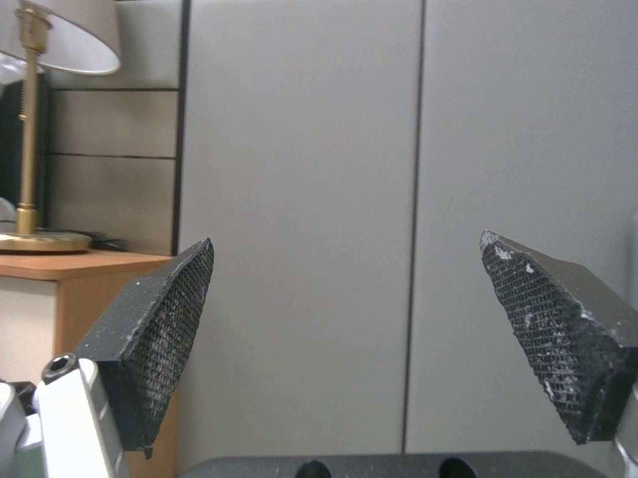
distance camera to the surface at (396,399) ... 0.632 m
larger camera distance the surface at (143,180) or the surface at (619,131) ... the surface at (143,180)
distance between the surface at (127,60) and the surface at (276,242) ... 0.484 m
farther from viewpoint the surface at (127,60) vs the surface at (90,314) ... the surface at (127,60)
the surface at (266,368) z distance from camera ... 0.685 m
estimated depth of the surface at (276,242) ... 0.674 m
